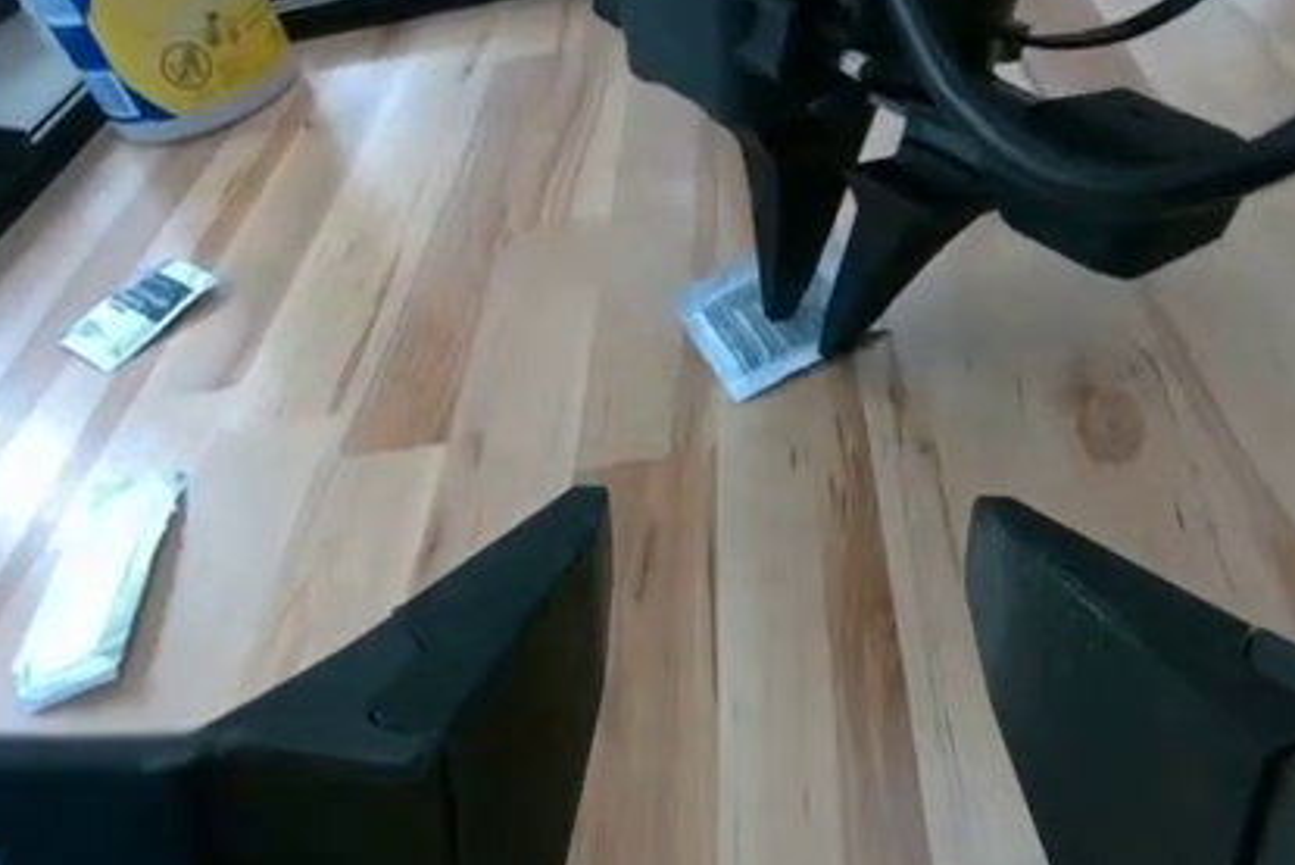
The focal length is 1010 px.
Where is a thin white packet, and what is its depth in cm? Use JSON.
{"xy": [132, 316], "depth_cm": 40.9}
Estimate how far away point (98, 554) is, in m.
0.313
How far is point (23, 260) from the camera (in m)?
0.473
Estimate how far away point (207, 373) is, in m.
0.378
